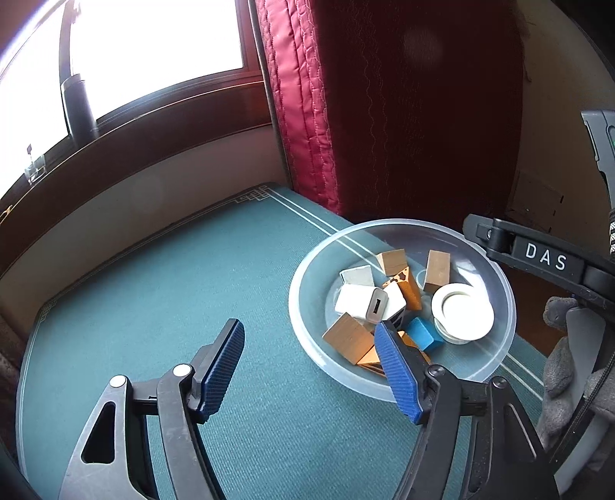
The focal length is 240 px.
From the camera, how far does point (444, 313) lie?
0.186m

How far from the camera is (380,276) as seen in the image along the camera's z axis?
263mm

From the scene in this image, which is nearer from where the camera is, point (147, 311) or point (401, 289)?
point (401, 289)

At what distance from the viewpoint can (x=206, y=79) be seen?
1.433 feet

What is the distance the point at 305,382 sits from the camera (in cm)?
18.1

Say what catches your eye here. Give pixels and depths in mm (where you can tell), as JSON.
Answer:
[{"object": "teal table mat", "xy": [154, 292], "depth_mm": 300}, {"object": "clear plastic bowl", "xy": [500, 339]}]

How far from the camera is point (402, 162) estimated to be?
37.3cm

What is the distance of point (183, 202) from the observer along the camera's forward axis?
1.562 feet

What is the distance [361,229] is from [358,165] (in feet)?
0.395

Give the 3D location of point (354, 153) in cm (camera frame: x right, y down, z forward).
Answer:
(7.2, -16.3, 33.0)

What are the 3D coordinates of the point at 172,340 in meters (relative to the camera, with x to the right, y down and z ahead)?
(-0.157, 0.092, 0.229)

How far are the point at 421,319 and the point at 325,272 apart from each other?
11.8cm

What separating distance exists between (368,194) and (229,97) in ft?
1.195

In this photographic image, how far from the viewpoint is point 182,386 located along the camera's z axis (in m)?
0.063

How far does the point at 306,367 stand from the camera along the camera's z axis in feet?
0.630

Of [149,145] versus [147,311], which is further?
[149,145]

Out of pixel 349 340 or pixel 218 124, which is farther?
pixel 218 124

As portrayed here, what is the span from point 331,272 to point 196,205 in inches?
15.42
